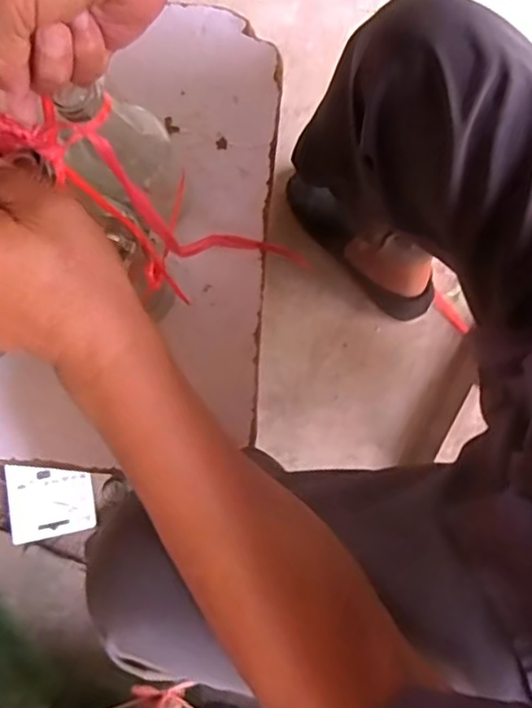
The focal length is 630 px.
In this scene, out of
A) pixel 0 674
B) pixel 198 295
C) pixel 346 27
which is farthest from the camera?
pixel 346 27

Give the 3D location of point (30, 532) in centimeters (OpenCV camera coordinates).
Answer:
(-28.9, 21.0, 80.5)

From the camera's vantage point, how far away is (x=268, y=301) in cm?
83.3

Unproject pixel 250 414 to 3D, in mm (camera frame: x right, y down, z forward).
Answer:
(-14, 48, 562)

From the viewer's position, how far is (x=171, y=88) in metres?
0.576

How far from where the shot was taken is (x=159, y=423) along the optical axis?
304 millimetres

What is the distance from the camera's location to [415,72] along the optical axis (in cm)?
39.7

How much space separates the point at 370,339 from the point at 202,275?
33.9 cm

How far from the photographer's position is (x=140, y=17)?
279mm

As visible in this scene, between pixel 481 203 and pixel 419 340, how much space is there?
0.422 metres

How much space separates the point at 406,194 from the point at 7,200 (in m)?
0.298

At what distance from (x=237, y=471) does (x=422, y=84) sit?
274mm

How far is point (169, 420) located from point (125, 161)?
0.195 metres

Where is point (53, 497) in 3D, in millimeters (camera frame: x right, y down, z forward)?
(-270, 173, 826)

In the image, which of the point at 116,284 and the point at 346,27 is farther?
the point at 346,27

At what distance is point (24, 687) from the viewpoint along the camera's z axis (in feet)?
2.443

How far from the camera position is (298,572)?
0.322 m

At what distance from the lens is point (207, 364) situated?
564 mm

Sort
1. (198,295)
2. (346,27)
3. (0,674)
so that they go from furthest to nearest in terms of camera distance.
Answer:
(346,27) > (0,674) > (198,295)

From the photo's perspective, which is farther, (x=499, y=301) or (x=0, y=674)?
(x=0, y=674)

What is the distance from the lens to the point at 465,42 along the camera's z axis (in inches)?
15.50

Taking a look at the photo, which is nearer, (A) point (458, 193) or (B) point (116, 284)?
(B) point (116, 284)

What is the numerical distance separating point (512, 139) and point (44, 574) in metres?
0.704
